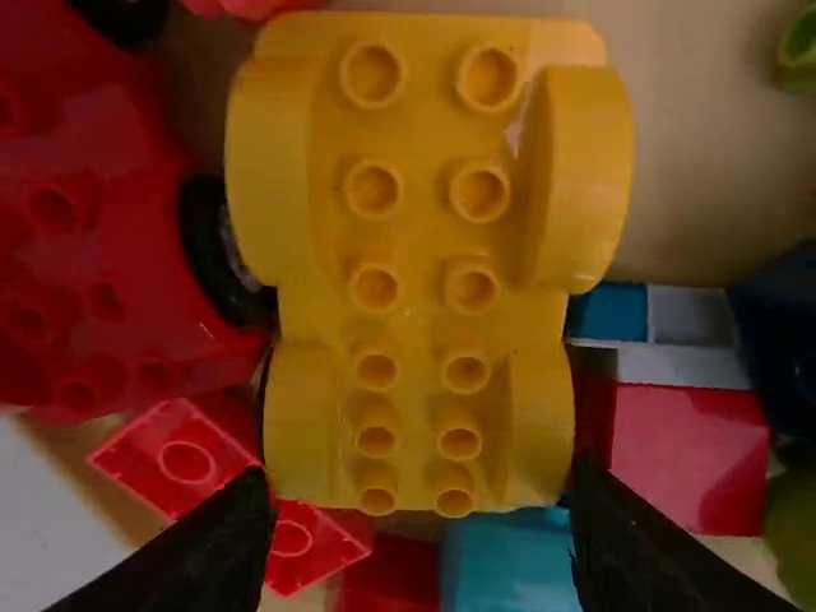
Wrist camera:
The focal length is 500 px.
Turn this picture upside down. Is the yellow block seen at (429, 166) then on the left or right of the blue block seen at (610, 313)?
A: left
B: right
B
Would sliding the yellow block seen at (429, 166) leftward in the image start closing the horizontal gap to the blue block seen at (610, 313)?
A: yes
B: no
B
